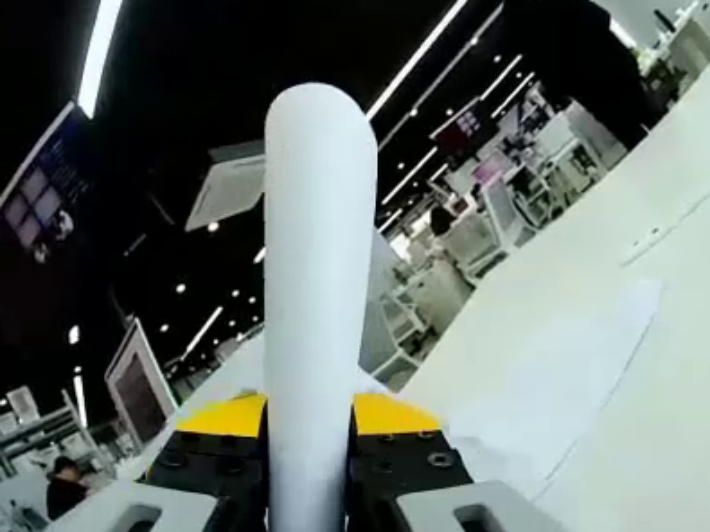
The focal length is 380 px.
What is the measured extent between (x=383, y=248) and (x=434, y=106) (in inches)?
88.88

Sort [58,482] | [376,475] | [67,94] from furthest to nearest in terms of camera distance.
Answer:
1. [58,482]
2. [67,94]
3. [376,475]

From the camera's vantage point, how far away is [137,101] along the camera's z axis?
2.250 metres

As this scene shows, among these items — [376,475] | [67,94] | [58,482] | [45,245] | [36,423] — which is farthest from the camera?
[36,423]

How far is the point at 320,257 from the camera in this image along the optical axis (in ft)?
0.255

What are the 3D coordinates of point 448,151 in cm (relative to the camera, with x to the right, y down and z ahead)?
(77.5, -90.4, 290.8)

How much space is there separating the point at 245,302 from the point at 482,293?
4561mm

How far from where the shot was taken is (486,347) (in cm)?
56.2

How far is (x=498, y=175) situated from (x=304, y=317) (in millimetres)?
2307

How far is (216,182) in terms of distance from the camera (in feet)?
10.191

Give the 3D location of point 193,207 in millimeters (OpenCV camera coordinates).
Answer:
(-1471, -519, 3198)

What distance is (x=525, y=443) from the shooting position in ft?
0.881

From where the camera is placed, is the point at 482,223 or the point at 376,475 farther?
the point at 482,223

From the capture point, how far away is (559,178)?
134.96 inches

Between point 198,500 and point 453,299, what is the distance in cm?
357.2

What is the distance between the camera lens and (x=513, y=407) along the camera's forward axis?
1.113ft

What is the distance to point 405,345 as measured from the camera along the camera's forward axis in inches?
136.86

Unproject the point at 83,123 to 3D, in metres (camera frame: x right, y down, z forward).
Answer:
(-0.531, -0.274, 0.565)

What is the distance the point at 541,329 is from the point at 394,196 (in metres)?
5.204

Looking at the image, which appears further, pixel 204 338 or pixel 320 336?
pixel 204 338

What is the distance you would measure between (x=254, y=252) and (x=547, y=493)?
17.481 ft

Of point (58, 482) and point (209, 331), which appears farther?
point (209, 331)

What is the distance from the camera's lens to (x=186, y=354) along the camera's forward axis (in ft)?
16.221
